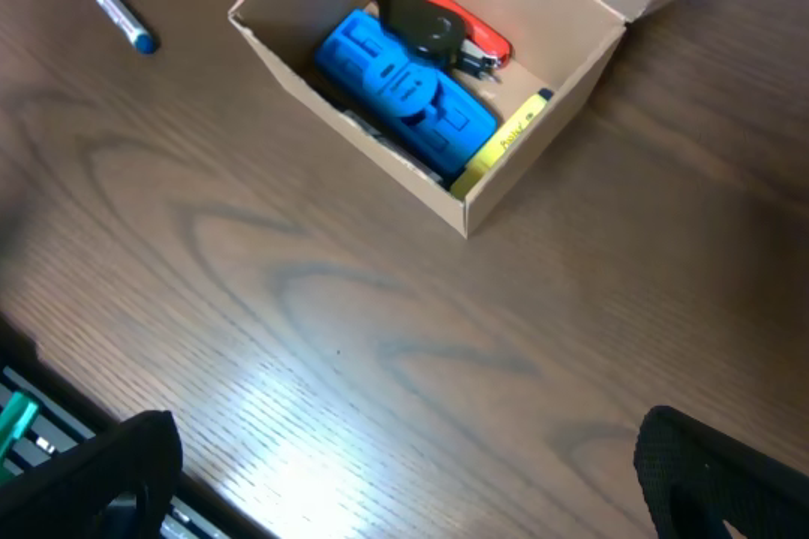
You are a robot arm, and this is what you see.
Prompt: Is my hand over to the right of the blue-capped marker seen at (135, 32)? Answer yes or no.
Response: yes

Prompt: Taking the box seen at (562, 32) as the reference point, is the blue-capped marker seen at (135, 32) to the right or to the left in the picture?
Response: left

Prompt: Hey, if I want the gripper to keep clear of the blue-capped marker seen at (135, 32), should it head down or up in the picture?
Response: down

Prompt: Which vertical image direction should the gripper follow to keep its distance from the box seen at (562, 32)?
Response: down

